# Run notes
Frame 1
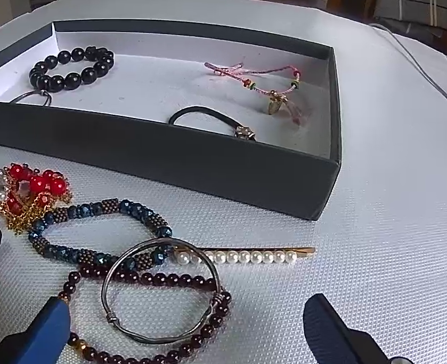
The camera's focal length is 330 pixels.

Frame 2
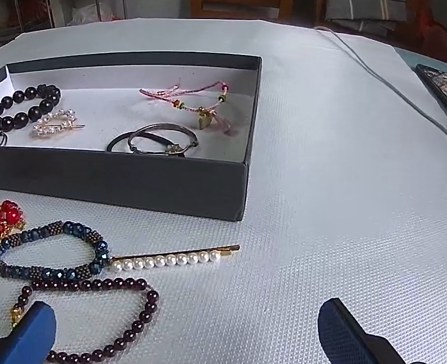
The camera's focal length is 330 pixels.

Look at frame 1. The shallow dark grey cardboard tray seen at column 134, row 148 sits 16.9 centimeters from the camera.
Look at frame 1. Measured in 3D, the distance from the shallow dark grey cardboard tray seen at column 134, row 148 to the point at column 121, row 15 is 37.9 centimeters.
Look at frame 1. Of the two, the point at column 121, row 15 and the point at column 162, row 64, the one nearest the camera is the point at column 162, row 64.
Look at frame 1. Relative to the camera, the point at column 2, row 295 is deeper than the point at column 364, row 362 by 5.5 centimeters.
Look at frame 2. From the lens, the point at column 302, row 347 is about 13.1 centimeters away.
